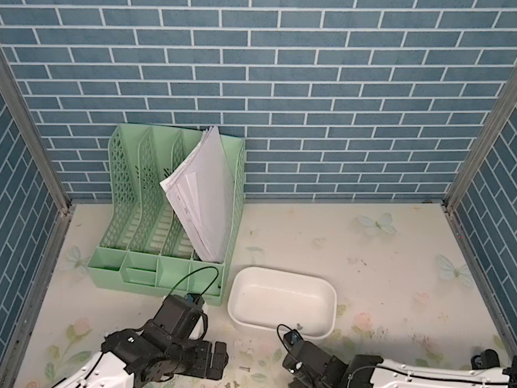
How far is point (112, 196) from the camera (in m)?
1.049
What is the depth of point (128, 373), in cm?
54.3
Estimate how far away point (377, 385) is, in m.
0.585
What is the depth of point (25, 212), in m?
1.057
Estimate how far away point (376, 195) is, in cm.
126.7
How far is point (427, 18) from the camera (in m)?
0.861
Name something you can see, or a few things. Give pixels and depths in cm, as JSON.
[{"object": "white paper stack", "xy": [199, 190], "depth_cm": 92.3}]
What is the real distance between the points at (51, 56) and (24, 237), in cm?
45.0
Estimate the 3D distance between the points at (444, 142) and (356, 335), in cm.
58.6
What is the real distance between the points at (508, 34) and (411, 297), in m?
0.630
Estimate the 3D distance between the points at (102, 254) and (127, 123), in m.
0.341
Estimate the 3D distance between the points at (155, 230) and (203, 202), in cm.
27.0
